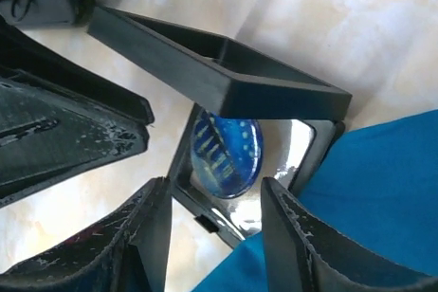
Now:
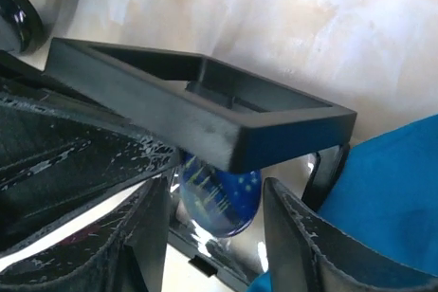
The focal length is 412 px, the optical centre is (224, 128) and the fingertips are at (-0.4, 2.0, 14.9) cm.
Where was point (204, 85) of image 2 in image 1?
[223, 62]
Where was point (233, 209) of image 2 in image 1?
[237, 172]
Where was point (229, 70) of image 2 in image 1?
[246, 49]
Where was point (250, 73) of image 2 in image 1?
[266, 59]
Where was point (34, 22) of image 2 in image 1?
out of view
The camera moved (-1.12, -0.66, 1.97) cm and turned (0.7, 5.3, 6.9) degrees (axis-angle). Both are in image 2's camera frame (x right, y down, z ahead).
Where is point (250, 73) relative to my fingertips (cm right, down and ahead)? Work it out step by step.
In image 1: (266, 59)
Lens distortion: small
Corrected for the turn = (266, 59) rotated by (-0.7, -5.3, -6.9) degrees = (220, 62)
Disparity in x = 220 - 250 = -30 px
Pixels from centre = 220 - 224 = -4 px
Depth = (focal length * move right - pixels from centre * move ahead) / disparity = (412 * (-1.12) - (-4) * 1.97) / (-30) = (-461.44 - (-7.88)) / (-30) = -453.56 / (-30) = 15.1 cm
Right of the camera = (x - centre x) * depth / focal length = (250 - 224) * 15.1 / 412 = 1.0 cm
Down from the camera = (y - centre y) * depth / focal length = (73 - 128) * 15.1 / 412 = -2.0 cm
From the fingertips = (right, down, depth) - fingertips = (1.0, -2.0, 15.1) - (-0.4, 2.0, 14.9) = (1.4, -4.0, 0.2) cm
Is that point where the fingertips would close? no
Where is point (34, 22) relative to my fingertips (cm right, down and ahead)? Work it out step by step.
In image 1: out of view, so can't triangulate
Depth by eye ≈ 22.1 cm
Right of the camera ≈ -10.3 cm
Down from the camera ≈ -5.8 cm
From the fingertips = (right, down, depth) - fingertips = (-10.3, -5.8, 22.1) - (-0.4, 2.0, 14.9) = (-9.9, -7.8, 7.2) cm
Is that point where the fingertips would close? no
